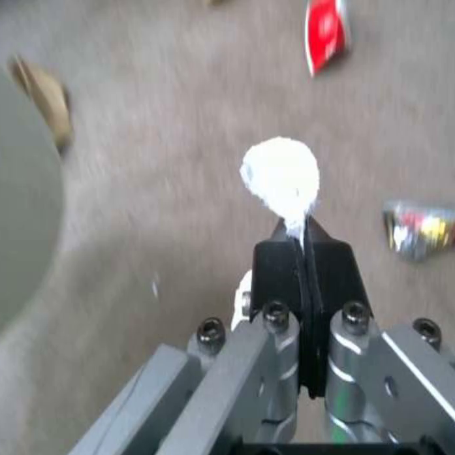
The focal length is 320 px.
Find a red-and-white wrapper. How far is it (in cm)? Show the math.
Pixel: (327, 33)
Opposite edges: (305, 38), (349, 38)
Size in pixels = 349 - 305 = 44 px
True size ≈ 8.1 cm
Depth = focal length × true size / size in pixels = 320 × 8.1 / 44 = 58.9 cm
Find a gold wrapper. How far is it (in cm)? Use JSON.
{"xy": [421, 230], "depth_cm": 41.5}
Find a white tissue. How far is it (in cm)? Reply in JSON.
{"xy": [279, 172], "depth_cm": 14.2}
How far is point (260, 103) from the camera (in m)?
0.55
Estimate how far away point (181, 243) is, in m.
0.43
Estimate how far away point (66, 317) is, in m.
0.40
